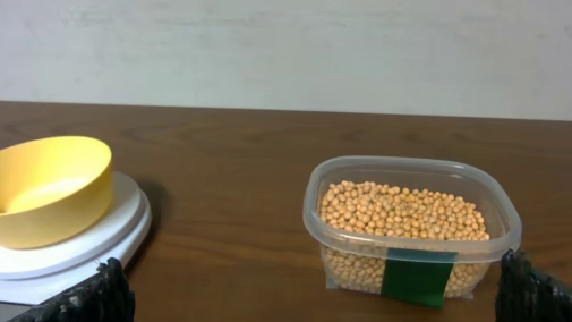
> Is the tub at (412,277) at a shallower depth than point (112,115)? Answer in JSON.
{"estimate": true}
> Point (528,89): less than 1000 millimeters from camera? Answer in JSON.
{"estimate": true}
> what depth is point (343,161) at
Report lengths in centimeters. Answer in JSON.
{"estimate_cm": 34.2}
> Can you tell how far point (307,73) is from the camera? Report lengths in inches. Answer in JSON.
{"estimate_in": 22.9}
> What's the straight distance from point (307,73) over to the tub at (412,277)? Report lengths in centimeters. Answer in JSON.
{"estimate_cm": 39.3}
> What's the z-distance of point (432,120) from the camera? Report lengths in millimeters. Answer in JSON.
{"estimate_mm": 567}
